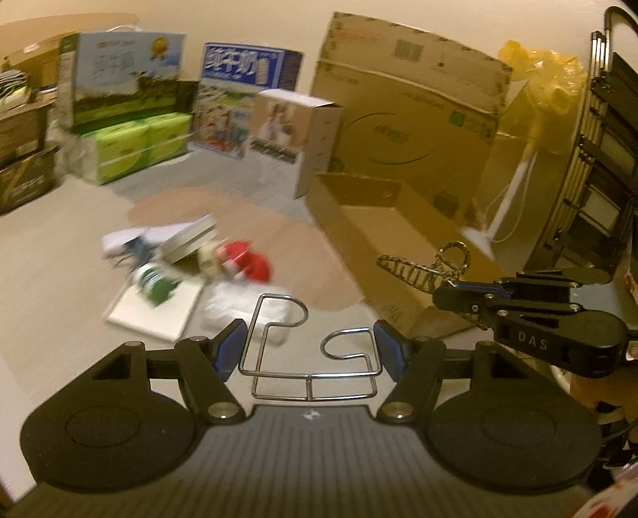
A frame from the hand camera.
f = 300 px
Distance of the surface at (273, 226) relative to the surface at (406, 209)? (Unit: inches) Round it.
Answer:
Roughly 11 in
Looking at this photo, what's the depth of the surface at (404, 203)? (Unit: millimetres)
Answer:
Roughly 594 mm
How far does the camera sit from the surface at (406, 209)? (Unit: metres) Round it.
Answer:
Roughly 0.59 m
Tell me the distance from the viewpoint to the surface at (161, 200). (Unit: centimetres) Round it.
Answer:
Roughly 46 cm
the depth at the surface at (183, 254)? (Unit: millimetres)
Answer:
Roughly 320 mm
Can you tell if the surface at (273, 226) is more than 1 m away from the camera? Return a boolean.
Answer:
False
